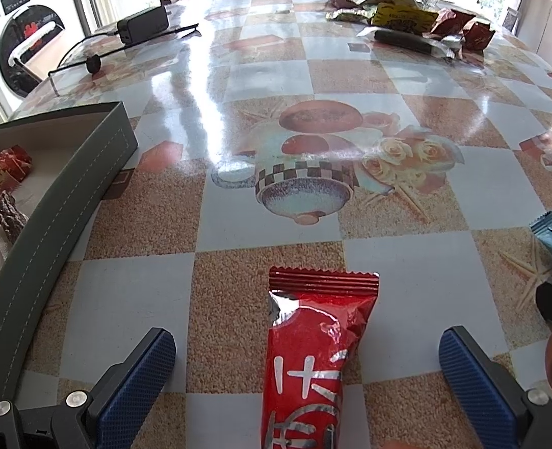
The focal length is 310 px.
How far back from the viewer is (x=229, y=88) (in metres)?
0.226

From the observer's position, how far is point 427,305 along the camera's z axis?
11.2cm

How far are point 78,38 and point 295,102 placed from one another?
2226mm

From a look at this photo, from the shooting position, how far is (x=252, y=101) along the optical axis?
209mm

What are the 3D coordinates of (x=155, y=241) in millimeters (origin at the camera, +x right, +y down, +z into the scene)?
(-58, 7, 144)

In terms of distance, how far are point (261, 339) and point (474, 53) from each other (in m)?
0.376

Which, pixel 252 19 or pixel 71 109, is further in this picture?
pixel 252 19

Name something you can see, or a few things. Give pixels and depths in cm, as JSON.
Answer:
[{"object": "bench", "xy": [314, 108], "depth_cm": 19.8}, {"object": "grey box", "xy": [59, 210], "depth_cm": 13.1}]

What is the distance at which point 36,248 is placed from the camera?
0.384ft

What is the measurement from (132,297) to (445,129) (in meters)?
0.206

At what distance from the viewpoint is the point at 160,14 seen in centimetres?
35.5

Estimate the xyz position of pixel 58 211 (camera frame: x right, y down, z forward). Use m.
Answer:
(-0.110, -0.008, 0.130)

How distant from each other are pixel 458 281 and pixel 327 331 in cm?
6.6

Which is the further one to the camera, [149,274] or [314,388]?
[149,274]

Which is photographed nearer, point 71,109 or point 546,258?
point 546,258

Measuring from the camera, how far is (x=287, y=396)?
0.081m

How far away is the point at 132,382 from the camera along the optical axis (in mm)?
77

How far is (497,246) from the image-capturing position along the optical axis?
124mm
